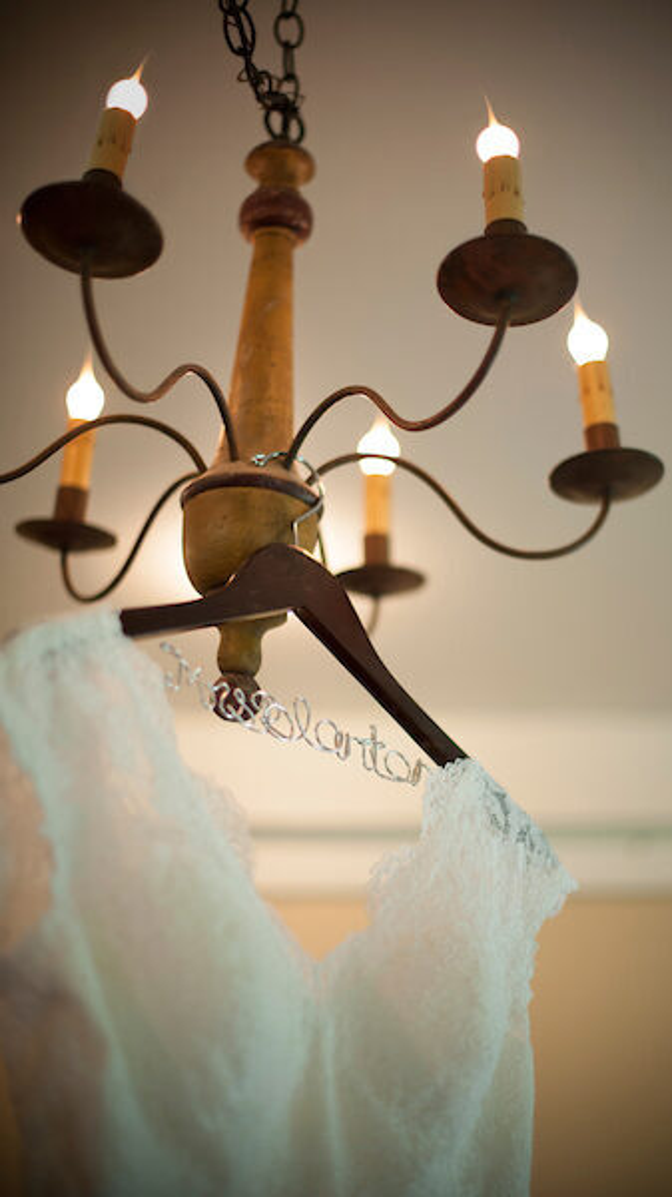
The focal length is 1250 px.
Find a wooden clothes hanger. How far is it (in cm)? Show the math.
Location: (316, 613)
Opposite edges: (128, 609), (463, 753)
Size in pixels = √((463 − 128)² + (753 − 609)²) = 365 px
True size ≈ 28.5 cm
Depth = focal length × true size ÷ size in pixels = 1250 × 28.5 ÷ 365 = 97.6 cm
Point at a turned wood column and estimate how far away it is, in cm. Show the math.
Location: (258, 409)
Opposite edges: (230, 677), (282, 142)
Size in pixels = √((282 − 230)² + (677 − 142)²) = 538 px
True size ≈ 45.6 cm
Depth = focal length × true size ÷ size in pixels = 1250 × 45.6 ÷ 538 = 105.9 cm
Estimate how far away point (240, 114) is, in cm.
147.4
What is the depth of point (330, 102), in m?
1.460
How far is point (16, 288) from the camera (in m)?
1.689
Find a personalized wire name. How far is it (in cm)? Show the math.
Location: (292, 723)
Opposite edges: (164, 673), (421, 775)
Size in pixels = √((421 − 164)² + (775 − 673)²) = 277 px
True size ≈ 22.0 cm
Depth = focal length × true size ÷ size in pixels = 1250 × 22.0 ÷ 277 = 99.3 cm
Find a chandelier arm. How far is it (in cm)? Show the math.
Location: (467, 521)
Opposite edges: (328, 461), (587, 541)
Size in pixels = √((587 − 328)² + (541 − 461)²) = 271 px
True size ≈ 26.7 cm
Depth = focal length × true size ÷ size in pixels = 1250 × 26.7 ÷ 271 = 123.2 cm
